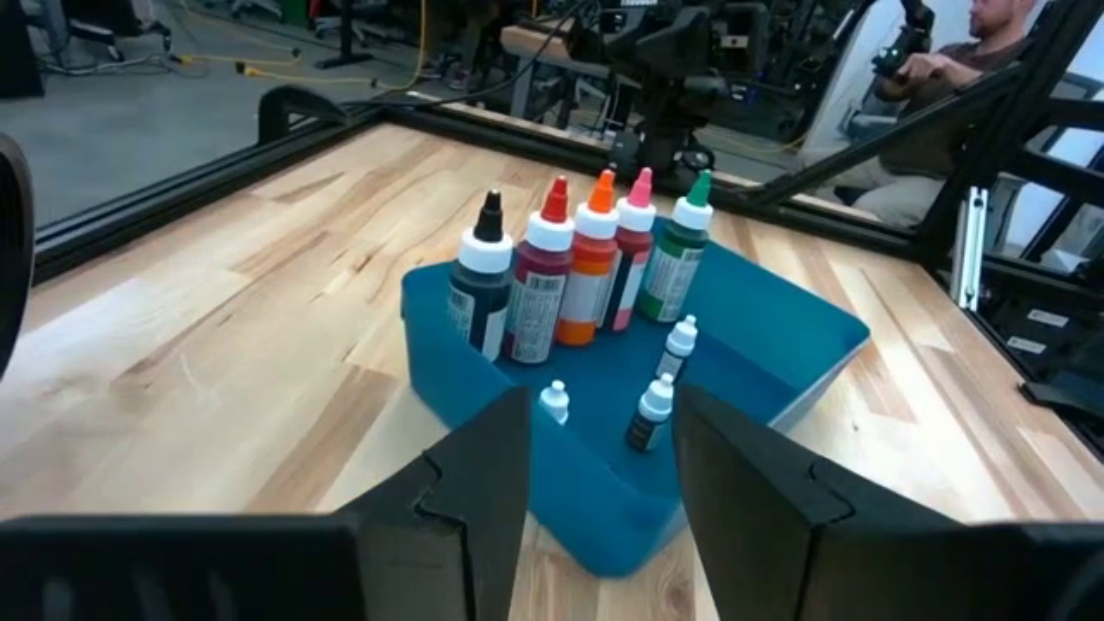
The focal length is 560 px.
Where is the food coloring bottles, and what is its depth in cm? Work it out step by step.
Pixel: (587, 261)
Endpoints: (577, 345), (606, 170)
Span in the image = sqrt((606 - 577)**2 + (345 - 170)**2) = 177 px
True span ~ 12.1 cm
Distance = focal length * true span / span in the image = 560 * 12.1 / 177 = 38.3 cm
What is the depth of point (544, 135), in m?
0.800
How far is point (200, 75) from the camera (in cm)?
367.7
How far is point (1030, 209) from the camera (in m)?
2.657
